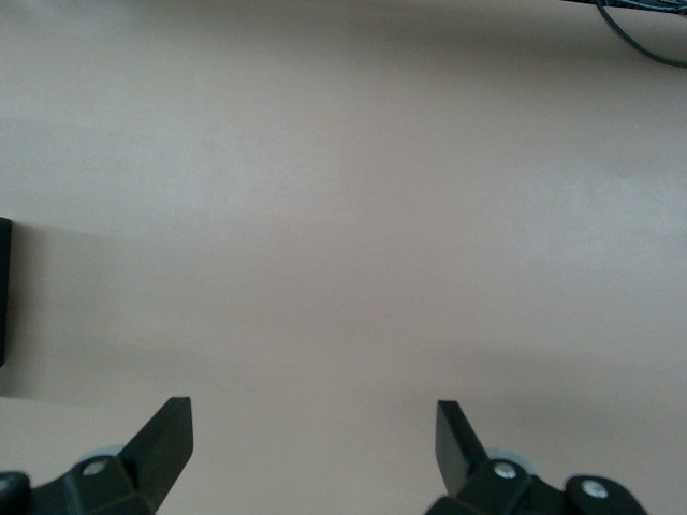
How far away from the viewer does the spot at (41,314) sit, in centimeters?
about 60.4 centimeters
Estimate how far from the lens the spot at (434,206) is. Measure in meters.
about 0.575 meters
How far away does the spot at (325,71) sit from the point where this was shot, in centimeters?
about 57.4 centimeters
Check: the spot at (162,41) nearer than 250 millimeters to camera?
no
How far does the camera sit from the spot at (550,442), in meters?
about 0.580 meters
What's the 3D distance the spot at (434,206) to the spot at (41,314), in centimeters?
about 59.1 centimeters
